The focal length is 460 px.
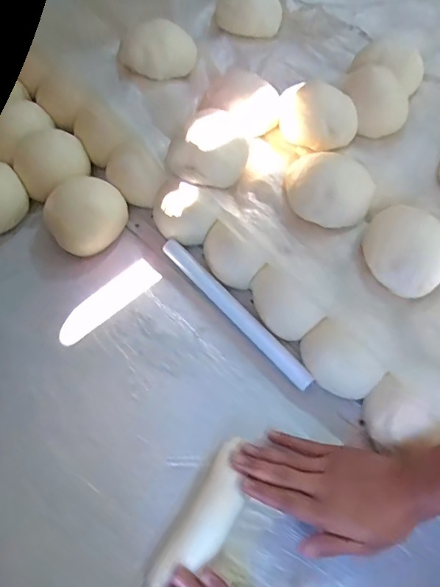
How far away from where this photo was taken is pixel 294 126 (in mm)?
636

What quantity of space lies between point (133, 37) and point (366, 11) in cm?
40.5

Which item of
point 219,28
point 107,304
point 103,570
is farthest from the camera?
point 219,28

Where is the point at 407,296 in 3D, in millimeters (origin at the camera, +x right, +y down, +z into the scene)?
(214, 4, 523)

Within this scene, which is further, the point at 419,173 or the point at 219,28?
the point at 219,28

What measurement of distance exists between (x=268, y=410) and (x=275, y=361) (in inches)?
2.22

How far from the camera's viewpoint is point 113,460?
0.484m

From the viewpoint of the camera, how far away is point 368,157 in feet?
2.056

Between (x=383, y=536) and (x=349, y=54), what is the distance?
2.207ft

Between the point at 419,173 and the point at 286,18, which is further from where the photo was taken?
the point at 286,18

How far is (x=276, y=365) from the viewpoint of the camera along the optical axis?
1.762 feet

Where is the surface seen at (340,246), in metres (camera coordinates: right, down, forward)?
(0.145, -0.056, 0.555)

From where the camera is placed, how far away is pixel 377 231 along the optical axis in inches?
21.83

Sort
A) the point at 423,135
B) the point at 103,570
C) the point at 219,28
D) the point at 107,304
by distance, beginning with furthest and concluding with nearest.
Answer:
1. the point at 219,28
2. the point at 423,135
3. the point at 107,304
4. the point at 103,570

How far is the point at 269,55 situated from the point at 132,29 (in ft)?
0.693

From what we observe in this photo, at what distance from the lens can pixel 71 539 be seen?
446 mm

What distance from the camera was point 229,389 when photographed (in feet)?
1.723

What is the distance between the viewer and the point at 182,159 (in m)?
0.590

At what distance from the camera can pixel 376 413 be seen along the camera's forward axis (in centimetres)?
48.3

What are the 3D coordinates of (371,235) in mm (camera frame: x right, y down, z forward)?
(182, -70, 553)

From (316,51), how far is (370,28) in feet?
0.324

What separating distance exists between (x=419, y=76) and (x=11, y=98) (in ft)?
2.029

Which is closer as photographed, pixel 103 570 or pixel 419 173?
pixel 103 570
